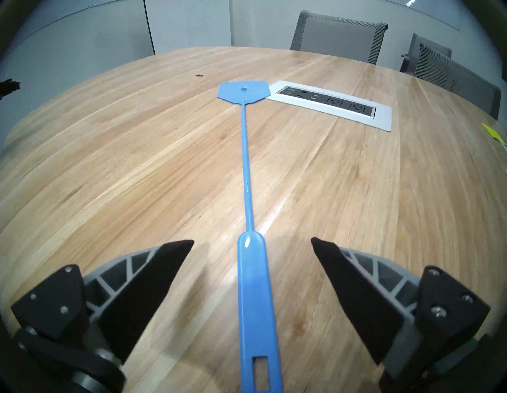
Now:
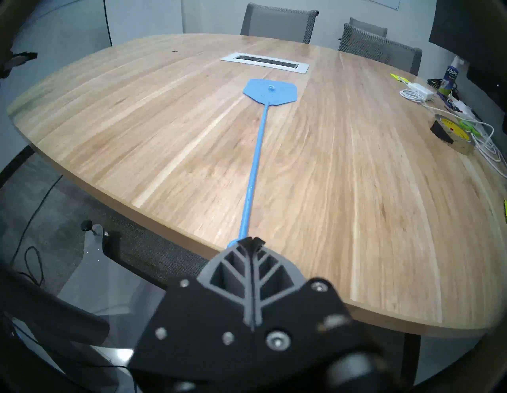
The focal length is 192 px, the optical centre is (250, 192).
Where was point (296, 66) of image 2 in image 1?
[374, 112]
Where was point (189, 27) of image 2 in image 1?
[237, 33]
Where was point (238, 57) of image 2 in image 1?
[282, 91]
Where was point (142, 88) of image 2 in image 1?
[115, 161]
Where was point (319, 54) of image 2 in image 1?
[395, 84]
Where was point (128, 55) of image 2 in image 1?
[142, 78]
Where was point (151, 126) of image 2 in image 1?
hidden
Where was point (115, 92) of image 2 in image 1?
[80, 164]
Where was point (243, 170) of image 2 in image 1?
out of view
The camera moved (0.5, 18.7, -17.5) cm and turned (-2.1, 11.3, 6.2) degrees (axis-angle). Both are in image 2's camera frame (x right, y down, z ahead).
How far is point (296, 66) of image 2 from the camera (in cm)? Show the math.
Match in image 1: (374, 112)
Lens distortion: too large to triangulate
Depth ≈ 52.4 cm
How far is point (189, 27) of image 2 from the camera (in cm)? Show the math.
Match in image 1: (237, 33)
Lens distortion: too large to triangulate
Depth ≈ 243.7 cm
